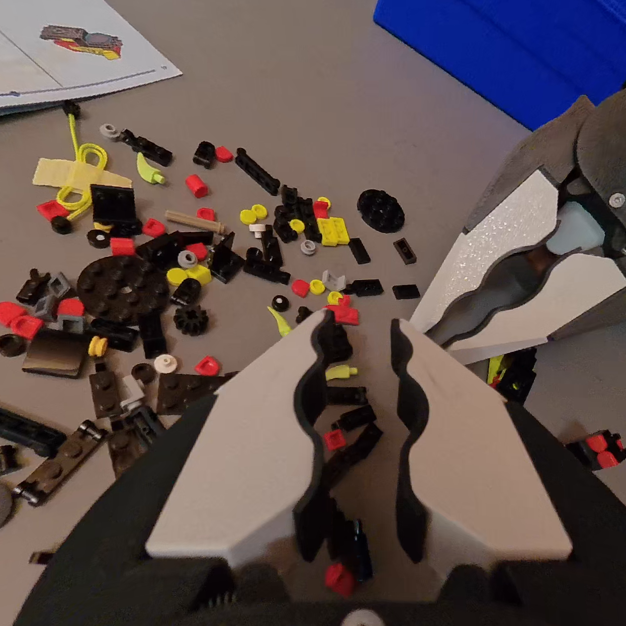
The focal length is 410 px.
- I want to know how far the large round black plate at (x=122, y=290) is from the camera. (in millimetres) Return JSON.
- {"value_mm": 180}
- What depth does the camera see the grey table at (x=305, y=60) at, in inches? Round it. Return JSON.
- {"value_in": 12}
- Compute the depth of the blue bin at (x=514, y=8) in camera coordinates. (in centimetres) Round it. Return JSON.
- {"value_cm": 33}
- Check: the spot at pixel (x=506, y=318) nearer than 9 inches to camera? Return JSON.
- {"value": true}
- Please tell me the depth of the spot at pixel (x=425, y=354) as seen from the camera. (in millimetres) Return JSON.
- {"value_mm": 108}
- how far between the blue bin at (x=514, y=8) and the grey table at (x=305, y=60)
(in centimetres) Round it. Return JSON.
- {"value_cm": 18}
